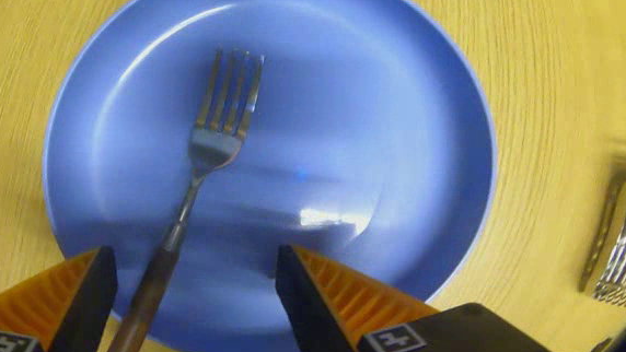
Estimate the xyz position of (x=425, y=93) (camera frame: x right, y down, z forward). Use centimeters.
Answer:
(5.6, -4.2, 16.5)

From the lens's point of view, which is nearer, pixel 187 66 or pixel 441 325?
pixel 441 325

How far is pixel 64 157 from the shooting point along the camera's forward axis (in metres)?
0.133

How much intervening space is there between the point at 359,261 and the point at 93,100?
0.152m

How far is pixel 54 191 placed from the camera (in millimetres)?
128

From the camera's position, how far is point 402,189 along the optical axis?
0.165 m

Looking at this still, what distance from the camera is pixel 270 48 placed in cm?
16.0

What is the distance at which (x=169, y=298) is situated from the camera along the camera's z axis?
15.3 cm

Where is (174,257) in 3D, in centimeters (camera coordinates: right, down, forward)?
(-5.8, 4.3, 14.8)

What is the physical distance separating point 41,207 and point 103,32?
115mm

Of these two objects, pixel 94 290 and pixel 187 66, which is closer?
pixel 94 290

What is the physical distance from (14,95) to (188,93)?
114 millimetres

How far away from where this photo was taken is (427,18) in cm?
14.9

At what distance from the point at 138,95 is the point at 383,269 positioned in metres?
0.150

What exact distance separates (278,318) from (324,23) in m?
0.163

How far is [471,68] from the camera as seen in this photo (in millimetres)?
150

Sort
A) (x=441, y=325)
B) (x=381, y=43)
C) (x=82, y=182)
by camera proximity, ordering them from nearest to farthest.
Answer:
(x=441, y=325) < (x=82, y=182) < (x=381, y=43)

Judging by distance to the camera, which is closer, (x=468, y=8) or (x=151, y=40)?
(x=151, y=40)

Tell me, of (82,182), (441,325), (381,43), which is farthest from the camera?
(381,43)

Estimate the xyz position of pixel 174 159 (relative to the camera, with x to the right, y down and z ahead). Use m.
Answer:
(-0.063, -0.008, 0.155)

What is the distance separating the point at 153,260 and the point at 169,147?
0.061m

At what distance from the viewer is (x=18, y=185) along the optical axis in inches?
5.95

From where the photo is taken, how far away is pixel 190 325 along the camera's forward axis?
5.86 inches
